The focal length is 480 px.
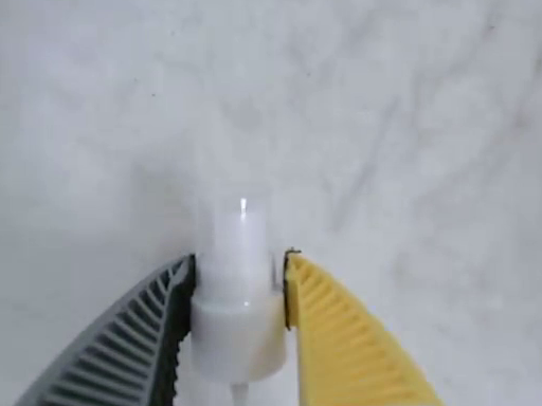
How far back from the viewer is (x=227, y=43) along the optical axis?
14.8cm

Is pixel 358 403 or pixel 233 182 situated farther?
pixel 233 182

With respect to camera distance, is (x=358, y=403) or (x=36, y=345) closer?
(x=358, y=403)

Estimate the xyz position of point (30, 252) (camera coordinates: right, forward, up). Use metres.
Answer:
(-0.075, 0.146, -0.015)

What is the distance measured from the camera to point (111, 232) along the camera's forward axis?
0.482ft

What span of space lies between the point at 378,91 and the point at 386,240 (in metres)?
0.046

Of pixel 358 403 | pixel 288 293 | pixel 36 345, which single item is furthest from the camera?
pixel 36 345

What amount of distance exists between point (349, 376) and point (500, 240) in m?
0.084

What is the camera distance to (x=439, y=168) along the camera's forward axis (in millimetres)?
150

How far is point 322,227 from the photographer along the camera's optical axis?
0.487 ft

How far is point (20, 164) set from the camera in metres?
0.146

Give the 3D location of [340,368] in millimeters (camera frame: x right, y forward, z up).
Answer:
(13, 93, -32)

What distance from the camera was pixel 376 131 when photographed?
0.490 ft

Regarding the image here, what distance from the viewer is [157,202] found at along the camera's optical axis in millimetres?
147

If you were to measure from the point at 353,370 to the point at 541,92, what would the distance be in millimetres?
111

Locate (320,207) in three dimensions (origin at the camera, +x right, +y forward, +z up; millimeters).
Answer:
(15, 149, -1)

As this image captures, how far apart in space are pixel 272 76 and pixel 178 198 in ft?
0.157

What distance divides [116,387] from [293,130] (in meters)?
0.092

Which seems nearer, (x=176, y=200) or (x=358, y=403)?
(x=358, y=403)

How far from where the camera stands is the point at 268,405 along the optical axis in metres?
0.148

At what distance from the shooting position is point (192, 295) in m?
0.122

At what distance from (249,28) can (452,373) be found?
123mm

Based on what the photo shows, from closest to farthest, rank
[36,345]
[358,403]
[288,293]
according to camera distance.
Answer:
[358,403] → [288,293] → [36,345]
